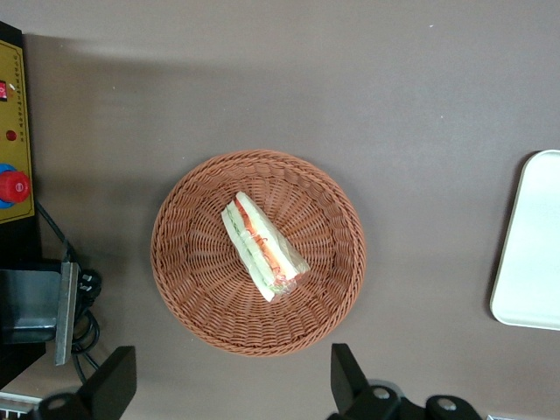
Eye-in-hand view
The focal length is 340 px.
Q1. Give me the width of the round reddish-brown wicker basket, please.
[A] 0.186 metres
[B] 0.289 metres
A1. [B]

Q2. I'd like the distance from the camera to the round reddish-brown wicker basket.
[A] 0.487 metres
[B] 0.339 metres
[C] 0.700 metres
A2. [A]

Q3. Along the viewing direction, how far away is the cream-beige tray?
[A] 0.496 metres
[B] 0.697 metres
A3. [A]

